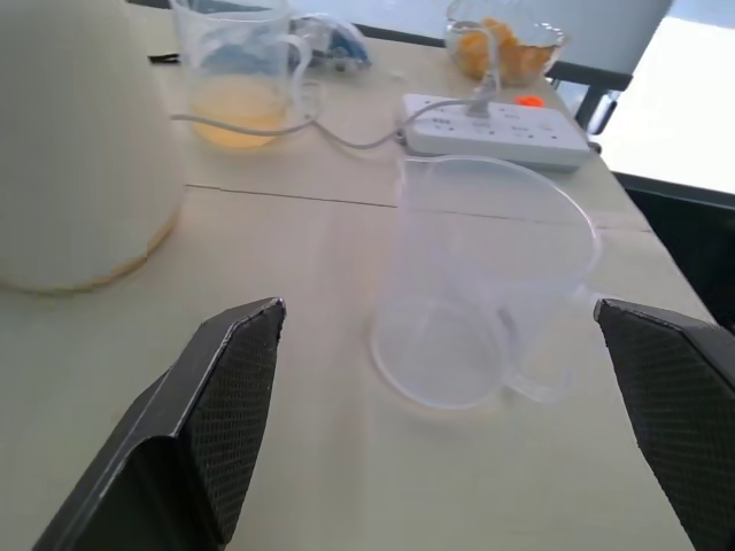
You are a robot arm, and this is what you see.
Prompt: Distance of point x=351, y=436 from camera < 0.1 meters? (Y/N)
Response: N

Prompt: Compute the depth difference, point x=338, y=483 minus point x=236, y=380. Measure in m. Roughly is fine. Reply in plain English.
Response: Point x=338, y=483 is more remote from the camera than point x=236, y=380 by 0.14 meters.

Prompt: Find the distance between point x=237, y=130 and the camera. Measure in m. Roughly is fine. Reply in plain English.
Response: The camera depth at point x=237, y=130 is 0.38 meters.

